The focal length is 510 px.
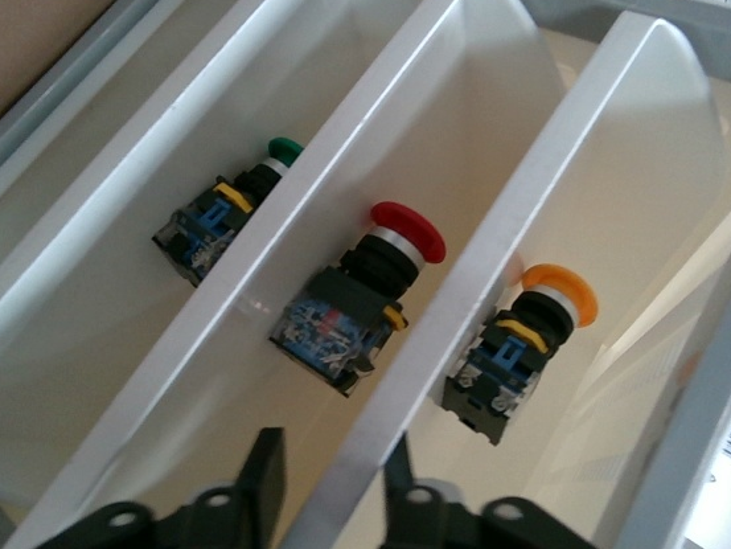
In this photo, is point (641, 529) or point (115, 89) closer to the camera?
point (641, 529)

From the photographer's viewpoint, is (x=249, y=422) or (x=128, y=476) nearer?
(x=128, y=476)

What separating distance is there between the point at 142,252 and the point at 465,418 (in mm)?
156

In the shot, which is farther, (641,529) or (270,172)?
(270,172)

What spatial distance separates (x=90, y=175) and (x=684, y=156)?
224mm

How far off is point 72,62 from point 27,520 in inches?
7.62

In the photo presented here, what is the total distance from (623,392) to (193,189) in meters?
0.201

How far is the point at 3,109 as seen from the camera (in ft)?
0.752

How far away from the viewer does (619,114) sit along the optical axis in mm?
198

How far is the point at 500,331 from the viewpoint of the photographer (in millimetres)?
223

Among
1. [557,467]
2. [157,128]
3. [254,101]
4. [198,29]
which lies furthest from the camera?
[557,467]

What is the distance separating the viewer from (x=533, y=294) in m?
0.232

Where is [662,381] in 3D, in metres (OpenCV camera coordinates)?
(0.095, 0.034, 0.164)

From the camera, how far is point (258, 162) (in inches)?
9.25

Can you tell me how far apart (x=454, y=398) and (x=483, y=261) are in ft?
0.297

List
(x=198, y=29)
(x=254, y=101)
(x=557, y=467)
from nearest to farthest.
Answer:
(x=254, y=101), (x=198, y=29), (x=557, y=467)

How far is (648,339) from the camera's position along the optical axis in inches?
9.14

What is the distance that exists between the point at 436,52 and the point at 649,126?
0.287 feet

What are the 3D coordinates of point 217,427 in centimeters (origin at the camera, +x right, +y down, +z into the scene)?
(-5.4, 5.6, 18.9)

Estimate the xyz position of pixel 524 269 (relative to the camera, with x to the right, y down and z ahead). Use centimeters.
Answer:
(7.8, -0.3, 25.2)

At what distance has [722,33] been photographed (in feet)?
0.550

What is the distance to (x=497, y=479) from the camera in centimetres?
30.5

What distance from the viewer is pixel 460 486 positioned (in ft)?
1.003
